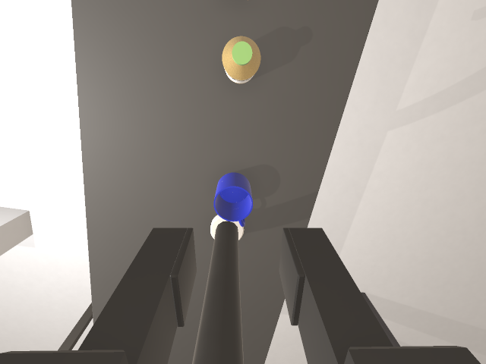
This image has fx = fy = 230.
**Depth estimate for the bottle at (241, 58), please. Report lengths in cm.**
33.6

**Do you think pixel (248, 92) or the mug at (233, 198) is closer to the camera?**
pixel (248, 92)

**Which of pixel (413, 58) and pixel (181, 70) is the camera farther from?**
pixel (413, 58)

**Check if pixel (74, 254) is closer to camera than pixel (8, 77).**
no

